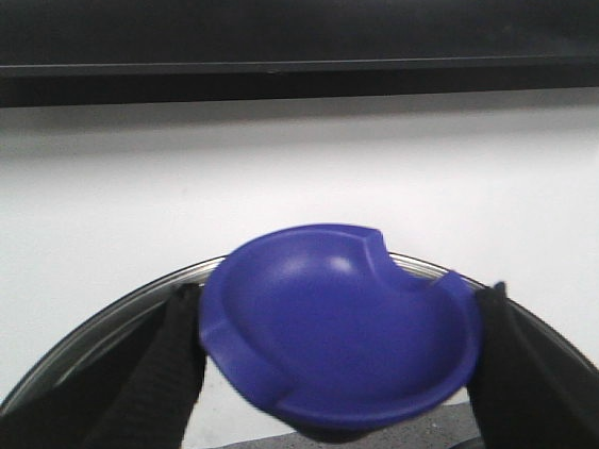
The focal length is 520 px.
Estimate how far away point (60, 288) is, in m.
0.38
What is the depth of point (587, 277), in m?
0.49
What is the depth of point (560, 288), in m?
0.48
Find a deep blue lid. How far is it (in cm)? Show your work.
Location: (334, 339)
Opposite edges: (200, 311), (479, 342)
Apparent span = sqrt((479 - 200)^2 + (342 - 311)^2) = 281 px
Actual span ≈ 5.5 cm
Depth = focal length * actual span / apparent span = 520 * 5.5 / 281 = 10.2 cm
